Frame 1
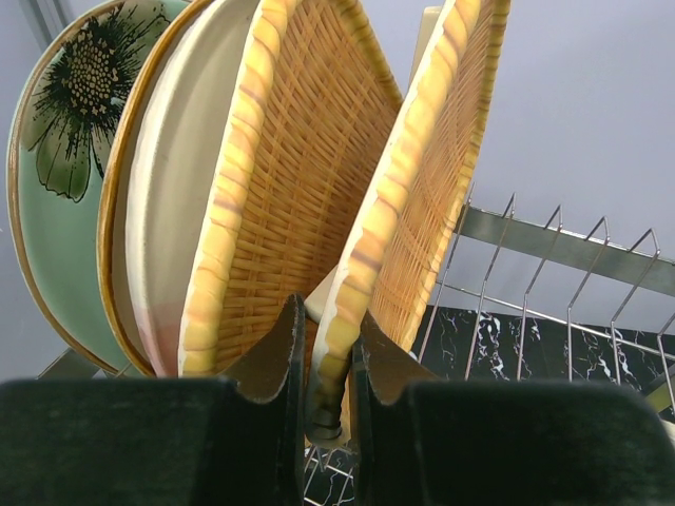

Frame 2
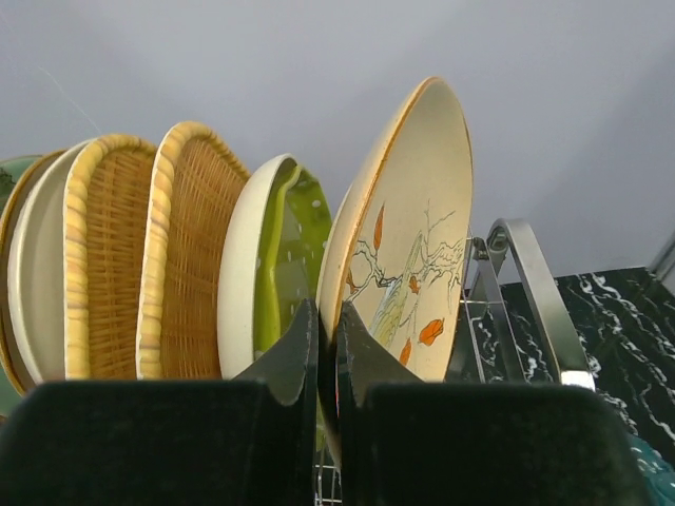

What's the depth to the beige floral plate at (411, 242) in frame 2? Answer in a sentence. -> The depth at the beige floral plate at (411, 242) in frame 2 is 227 mm.
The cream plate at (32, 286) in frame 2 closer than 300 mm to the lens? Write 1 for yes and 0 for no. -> 1
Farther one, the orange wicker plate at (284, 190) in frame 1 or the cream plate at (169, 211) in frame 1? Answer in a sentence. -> Between the orange wicker plate at (284, 190) in frame 1 and the cream plate at (169, 211) in frame 1, the one lying at greater depth is the orange wicker plate.
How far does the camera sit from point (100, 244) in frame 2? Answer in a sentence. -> Looking through the camera, point (100, 244) in frame 2 is about 230 mm away.
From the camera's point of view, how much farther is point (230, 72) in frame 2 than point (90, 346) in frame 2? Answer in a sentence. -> From the camera, point (230, 72) in frame 2 is more distant than point (90, 346) in frame 2 by 275 mm.
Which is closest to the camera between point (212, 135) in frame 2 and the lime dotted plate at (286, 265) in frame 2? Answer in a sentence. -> Comparing point (212, 135) in frame 2 with the lime dotted plate at (286, 265) in frame 2, the nearer to the camera is the lime dotted plate at (286, 265) in frame 2.
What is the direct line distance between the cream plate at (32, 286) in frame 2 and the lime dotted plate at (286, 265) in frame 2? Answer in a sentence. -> The lime dotted plate at (286, 265) in frame 2 lies at a distance from the cream plate at (32, 286) in frame 2 of about 128 mm.
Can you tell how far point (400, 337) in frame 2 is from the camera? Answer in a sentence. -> The distance from the camera to point (400, 337) in frame 2 is 233 mm.
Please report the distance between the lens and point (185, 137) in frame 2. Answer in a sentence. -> Looking through the camera, point (185, 137) in frame 2 is about 238 mm away.
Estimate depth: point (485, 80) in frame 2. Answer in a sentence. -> The distance from the camera to point (485, 80) in frame 2 is 542 mm.
